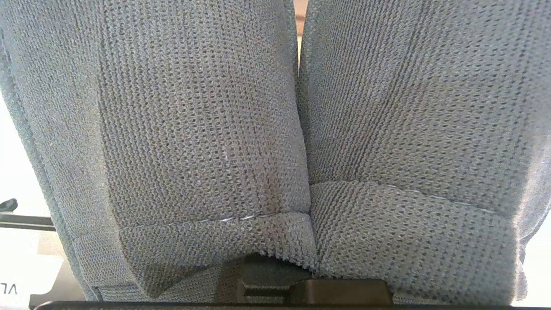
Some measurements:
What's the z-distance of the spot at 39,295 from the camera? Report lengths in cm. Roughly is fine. 33 cm.
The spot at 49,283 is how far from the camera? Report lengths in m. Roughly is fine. 0.33 m.
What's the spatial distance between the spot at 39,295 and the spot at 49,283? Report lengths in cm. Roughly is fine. 2 cm.
